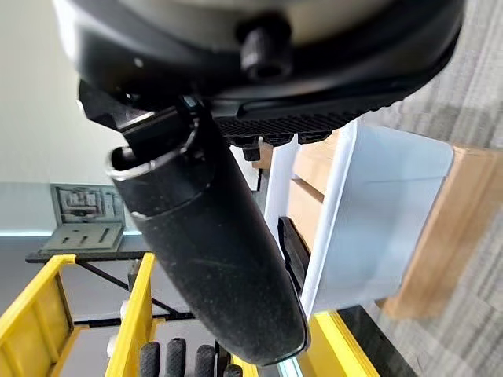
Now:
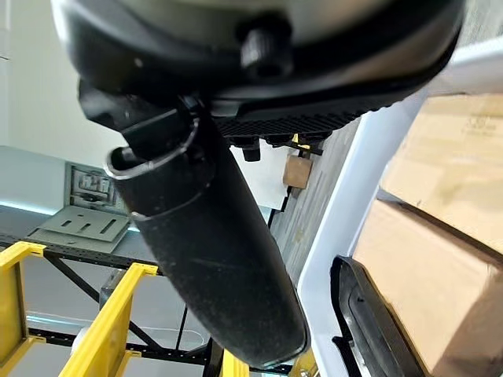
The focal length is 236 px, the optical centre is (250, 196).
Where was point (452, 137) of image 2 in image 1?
hidden
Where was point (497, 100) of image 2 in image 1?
hidden
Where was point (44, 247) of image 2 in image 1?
[75, 255]
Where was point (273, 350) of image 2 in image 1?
on the gripper
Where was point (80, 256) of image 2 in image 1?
[102, 257]
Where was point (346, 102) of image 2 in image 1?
on the gripper
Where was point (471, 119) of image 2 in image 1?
hidden
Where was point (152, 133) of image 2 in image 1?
on the gripper
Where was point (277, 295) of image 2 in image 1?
on the gripper
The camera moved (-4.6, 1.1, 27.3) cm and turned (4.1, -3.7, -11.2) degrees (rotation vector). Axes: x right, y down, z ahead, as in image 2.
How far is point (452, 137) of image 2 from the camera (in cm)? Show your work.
Match in image 1: hidden, so can't triangulate
Estimated depth ≈ 35.6 cm
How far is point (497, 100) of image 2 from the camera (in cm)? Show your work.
Match in image 1: hidden, so can't triangulate
Estimated depth ≈ 30.2 cm
